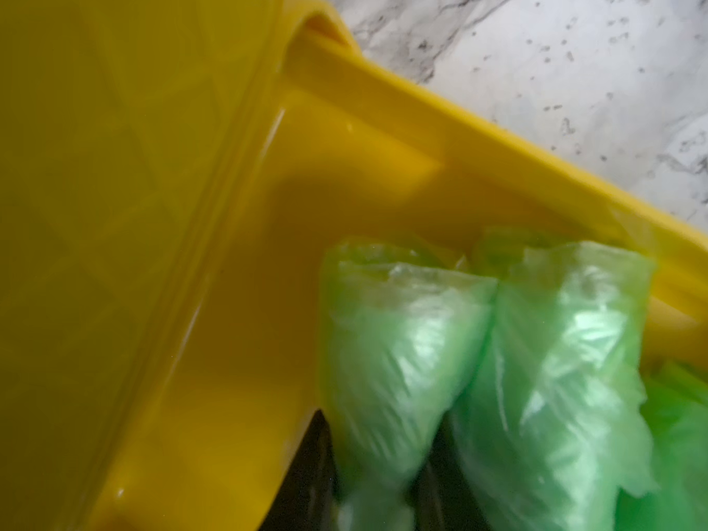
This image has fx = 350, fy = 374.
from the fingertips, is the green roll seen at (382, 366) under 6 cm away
yes
